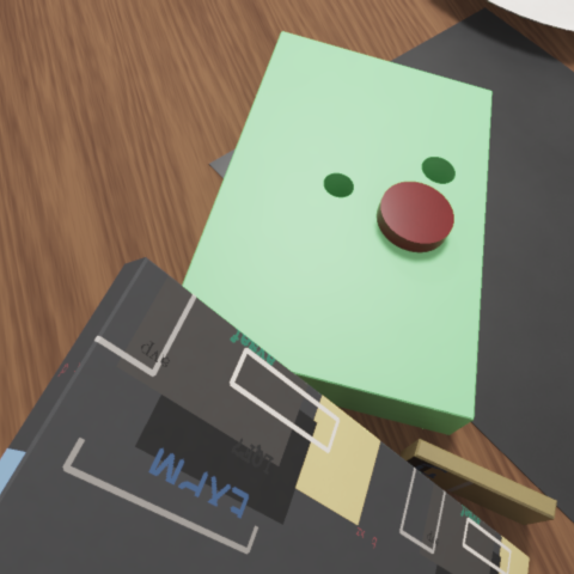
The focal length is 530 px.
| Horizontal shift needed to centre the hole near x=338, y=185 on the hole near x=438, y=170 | 5 cm |
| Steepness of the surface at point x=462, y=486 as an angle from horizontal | 90 degrees |
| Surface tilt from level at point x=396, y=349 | 0 degrees |
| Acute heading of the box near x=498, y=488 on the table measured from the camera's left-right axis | 24 degrees |
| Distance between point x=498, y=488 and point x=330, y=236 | 12 cm |
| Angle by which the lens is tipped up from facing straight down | 29 degrees |
